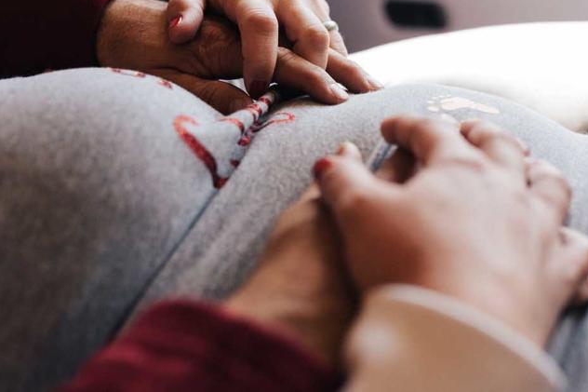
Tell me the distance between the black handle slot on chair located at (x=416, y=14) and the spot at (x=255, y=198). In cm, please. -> Roughly 69.6cm.
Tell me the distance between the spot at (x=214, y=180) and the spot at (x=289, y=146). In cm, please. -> Roughly 5.6cm.
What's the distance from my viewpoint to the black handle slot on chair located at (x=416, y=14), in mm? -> Around 1433mm.
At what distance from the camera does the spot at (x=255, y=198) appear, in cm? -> 77.7cm or so.
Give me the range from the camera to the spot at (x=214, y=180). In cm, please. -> 80.0cm from the camera.
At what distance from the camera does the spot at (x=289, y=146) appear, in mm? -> 810mm, roughly.
